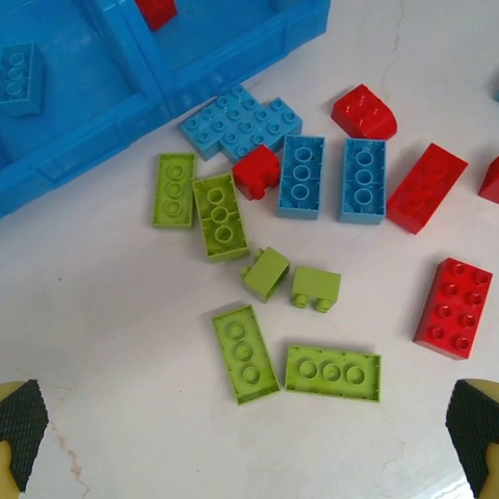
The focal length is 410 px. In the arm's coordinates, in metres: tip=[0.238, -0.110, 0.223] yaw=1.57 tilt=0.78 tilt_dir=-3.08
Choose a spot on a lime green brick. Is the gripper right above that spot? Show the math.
Lime green brick: pixel (253, 376)
Going straight down, the gripper lands at: (264, 393)
Offset right in the picture ~ -0.007 m
Offset up in the picture ~ 0.011 m
Picture right, in the arm's axes = (cos(yaw), sin(yaw)) = (cos(1.57), sin(1.57)) = (0.001, 1.000)
Picture up, in the arm's axes = (-sin(yaw), cos(yaw)) = (-1.000, 0.001)
Move = offset right * picture right + offset up * picture up = -0.007 * (0.001, 1.000) + 0.011 * (-1.000, 0.001) = (-0.011, -0.007) m
Goal = tip + move = (0.238, -0.110) + (-0.011, -0.007) = (0.227, -0.117) m
Distance to move = sqrt((-0.011)**2 + (-0.007)**2) = 0.013 m
Lined up (within 0.02 m)? 0.013 < 0.02, so yes
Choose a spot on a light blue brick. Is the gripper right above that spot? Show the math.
Light blue brick: pixel (299, 202)
Going straight down, the gripper lands at: (264, 393)
Offset right in the picture ~ 0.032 m
Offset up in the picture ~ 0.137 m
Picture right, in the arm's axes = (cos(yaw), sin(yaw)) = (cos(1.57), sin(1.57)) = (0.001, 1.000)
Picture up, in the arm's axes = (-sin(yaw), cos(yaw)) = (-1.000, 0.001)
Move = offset right * picture right + offset up * picture up = 0.032 * (0.001, 1.000) + 0.137 * (-1.000, 0.001) = (-0.137, 0.032) m
Goal = tip + move = (0.238, -0.110) + (-0.137, 0.032) = (0.101, -0.078) m
Distance to move = sqrt((-0.137)**2 + 0.032**2) = 0.141 m
Lined up (within 0.02 m)? 0.141 >= 0.02, so no
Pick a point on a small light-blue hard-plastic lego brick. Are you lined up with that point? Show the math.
Small light-blue hard-plastic lego brick: pixel (364, 168)
Going straight down, the gripper lands at: (264, 393)
Offset right in the picture ~ 0.083 m
Offset up in the picture ~ 0.161 m
Picture right, in the arm's axes = (cos(yaw), sin(yaw)) = (cos(1.57), sin(1.57)) = (0.001, 1.000)
Picture up, in the arm's axes = (-sin(yaw), cos(yaw)) = (-1.000, 0.001)
Move = offset right * picture right + offset up * picture up = 0.083 * (0.001, 1.000) + 0.161 * (-1.000, 0.001) = (-0.161, 0.083) m
Goal = tip + move = (0.238, -0.110) + (-0.161, 0.083) = (0.077, -0.027) m
Distance to move = sqrt((-0.161)**2 + 0.083**2) = 0.181 m
Lined up (within 0.02 m)? 0.181 >= 0.02, so no
